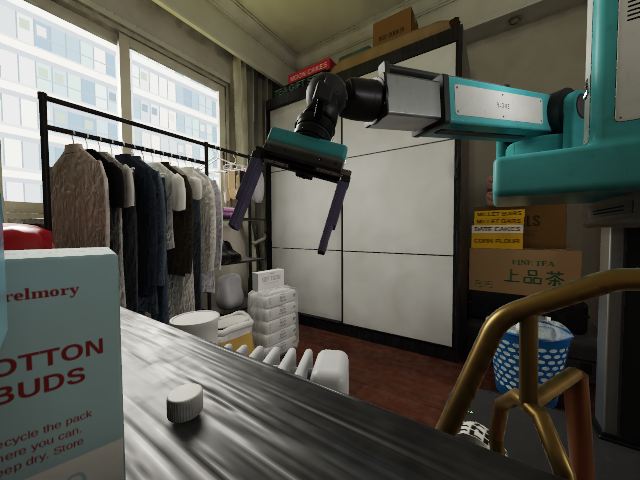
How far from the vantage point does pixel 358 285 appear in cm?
209.3

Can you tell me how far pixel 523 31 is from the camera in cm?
193.3

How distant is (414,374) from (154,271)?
1.58 meters

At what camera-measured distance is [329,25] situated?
2390mm

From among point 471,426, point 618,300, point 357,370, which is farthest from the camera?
point 357,370

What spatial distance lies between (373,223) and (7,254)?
196.9cm

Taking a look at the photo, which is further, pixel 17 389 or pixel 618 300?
pixel 618 300

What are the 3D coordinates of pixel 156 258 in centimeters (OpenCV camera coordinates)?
(-83.7, 9.5, 133.7)

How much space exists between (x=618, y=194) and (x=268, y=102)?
8.611ft

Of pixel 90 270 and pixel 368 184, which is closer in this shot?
pixel 90 270

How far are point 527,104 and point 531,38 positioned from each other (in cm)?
203.3

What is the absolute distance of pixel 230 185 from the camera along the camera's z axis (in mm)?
1894

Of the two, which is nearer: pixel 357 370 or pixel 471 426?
pixel 471 426

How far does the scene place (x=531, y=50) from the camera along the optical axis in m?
1.91

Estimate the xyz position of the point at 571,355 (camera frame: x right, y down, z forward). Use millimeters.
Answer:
(1414, 649, 1468)

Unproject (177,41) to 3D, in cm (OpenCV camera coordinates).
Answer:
(-112.5, -156.7, 206.2)

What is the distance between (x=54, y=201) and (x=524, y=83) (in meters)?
3.04

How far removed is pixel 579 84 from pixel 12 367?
2.75 meters

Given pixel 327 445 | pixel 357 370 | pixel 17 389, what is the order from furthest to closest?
pixel 357 370
pixel 327 445
pixel 17 389

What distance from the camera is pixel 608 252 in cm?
74.1

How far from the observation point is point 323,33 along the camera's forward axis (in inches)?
97.91

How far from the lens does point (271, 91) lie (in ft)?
8.98

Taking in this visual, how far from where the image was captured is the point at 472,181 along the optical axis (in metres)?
2.15
